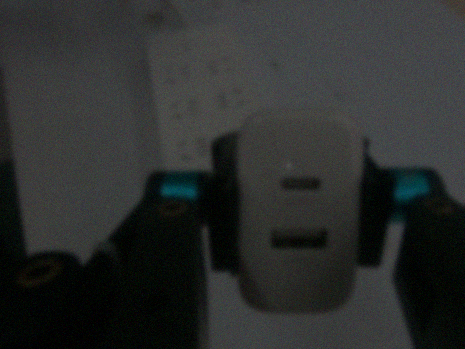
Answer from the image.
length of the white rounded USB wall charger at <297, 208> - 0.061 m
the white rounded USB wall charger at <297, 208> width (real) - 0.035 m
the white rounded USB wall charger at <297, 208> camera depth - 0.091 m
